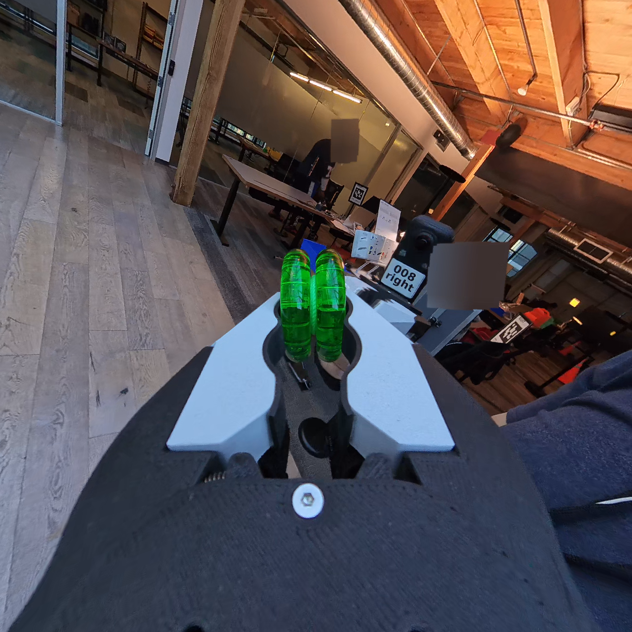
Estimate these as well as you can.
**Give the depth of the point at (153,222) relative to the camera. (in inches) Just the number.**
98.7

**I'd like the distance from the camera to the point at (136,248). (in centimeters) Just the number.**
208.9

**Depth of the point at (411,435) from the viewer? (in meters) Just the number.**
0.065

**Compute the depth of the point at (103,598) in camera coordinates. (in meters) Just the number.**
0.040

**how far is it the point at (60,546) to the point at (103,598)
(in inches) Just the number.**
0.7

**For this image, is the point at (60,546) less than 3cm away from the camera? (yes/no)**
no

